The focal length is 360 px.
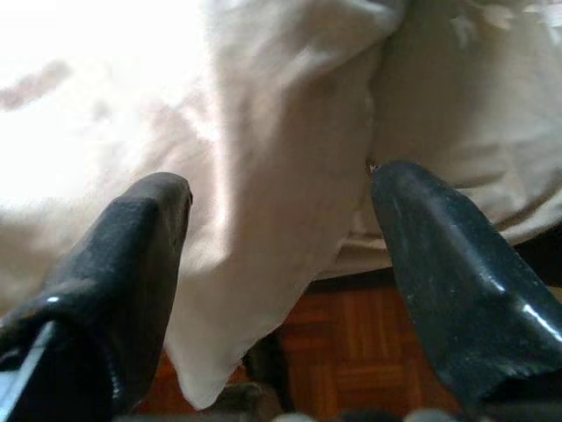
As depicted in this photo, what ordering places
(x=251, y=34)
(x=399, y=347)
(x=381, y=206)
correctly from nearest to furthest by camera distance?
(x=381, y=206)
(x=251, y=34)
(x=399, y=347)

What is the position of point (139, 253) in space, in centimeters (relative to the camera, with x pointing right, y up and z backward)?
(-2.5, -0.8, -6.1)

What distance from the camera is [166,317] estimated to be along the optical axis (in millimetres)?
78

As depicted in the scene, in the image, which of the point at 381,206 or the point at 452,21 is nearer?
the point at 381,206

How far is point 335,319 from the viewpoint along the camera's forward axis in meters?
0.835

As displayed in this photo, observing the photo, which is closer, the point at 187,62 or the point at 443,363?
the point at 443,363

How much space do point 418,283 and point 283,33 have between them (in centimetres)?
9.8

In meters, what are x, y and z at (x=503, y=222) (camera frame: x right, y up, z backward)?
(0.164, -0.011, -0.255)

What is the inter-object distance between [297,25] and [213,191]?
6.8cm

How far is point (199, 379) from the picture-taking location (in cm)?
21.5

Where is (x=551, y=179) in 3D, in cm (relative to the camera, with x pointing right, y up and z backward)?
(19.3, 2.0, -24.6)

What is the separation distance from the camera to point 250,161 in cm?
12.5

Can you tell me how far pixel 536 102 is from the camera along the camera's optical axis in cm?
24.8

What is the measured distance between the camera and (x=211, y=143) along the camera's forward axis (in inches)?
4.86

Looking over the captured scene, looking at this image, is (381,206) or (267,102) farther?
(267,102)

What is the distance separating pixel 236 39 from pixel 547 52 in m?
0.251

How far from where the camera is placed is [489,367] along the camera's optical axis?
5.7 centimetres

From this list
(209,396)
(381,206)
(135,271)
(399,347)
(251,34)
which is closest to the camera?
(135,271)

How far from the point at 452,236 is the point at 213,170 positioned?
85 mm

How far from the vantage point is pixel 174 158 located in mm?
127

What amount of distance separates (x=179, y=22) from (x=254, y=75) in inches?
1.33

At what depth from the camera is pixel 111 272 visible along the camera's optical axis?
0.056 meters

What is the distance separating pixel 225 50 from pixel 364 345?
2.734 feet
